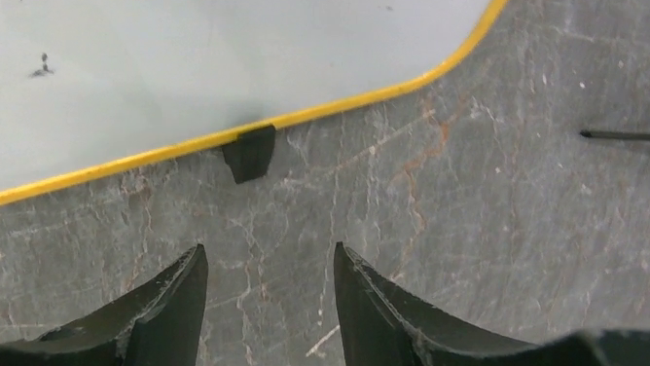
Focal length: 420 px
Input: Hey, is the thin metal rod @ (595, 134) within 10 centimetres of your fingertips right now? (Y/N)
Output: N
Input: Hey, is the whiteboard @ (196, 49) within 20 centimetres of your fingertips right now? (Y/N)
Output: Y
